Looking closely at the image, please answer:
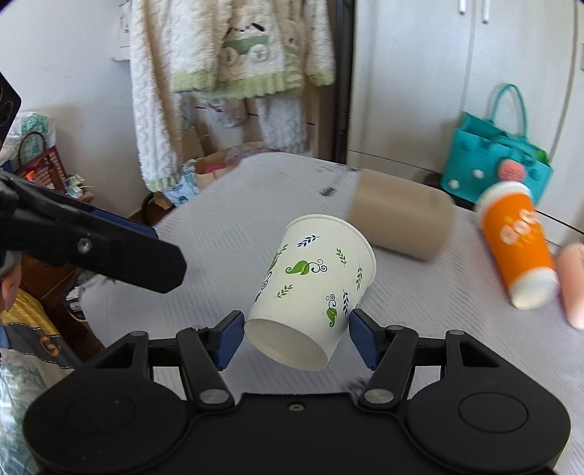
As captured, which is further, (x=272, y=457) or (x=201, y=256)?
(x=201, y=256)

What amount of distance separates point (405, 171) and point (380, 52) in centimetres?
41.4

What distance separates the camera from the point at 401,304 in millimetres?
239

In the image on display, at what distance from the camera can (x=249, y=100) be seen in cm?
115.6

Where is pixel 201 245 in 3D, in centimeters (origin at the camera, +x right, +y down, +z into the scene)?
(-10.1, 0.8, 30.0)

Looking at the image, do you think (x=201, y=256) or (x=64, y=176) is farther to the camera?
(x=64, y=176)

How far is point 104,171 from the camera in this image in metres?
1.115

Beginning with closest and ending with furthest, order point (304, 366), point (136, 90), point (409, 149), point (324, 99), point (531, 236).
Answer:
point (304, 366)
point (531, 236)
point (136, 90)
point (409, 149)
point (324, 99)

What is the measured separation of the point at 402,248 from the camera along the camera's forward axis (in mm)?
269

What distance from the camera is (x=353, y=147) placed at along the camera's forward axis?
0.929 meters

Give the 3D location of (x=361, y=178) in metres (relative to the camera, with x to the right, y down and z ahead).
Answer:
(0.068, -0.058, 0.265)

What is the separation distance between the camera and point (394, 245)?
0.887 ft

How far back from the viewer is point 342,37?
697 millimetres

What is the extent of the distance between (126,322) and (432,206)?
1.018ft

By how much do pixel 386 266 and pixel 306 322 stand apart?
0.179 metres

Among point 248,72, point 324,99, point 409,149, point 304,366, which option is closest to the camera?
point 304,366

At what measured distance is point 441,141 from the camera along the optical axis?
76.6 cm

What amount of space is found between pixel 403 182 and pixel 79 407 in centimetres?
28.9

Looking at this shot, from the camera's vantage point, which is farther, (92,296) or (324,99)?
(324,99)

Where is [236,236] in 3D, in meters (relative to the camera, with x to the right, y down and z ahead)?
(-0.062, -0.001, 0.311)

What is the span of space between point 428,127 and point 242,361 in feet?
2.827

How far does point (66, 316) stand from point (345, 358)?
1084 millimetres

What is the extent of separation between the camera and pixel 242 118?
1.193m
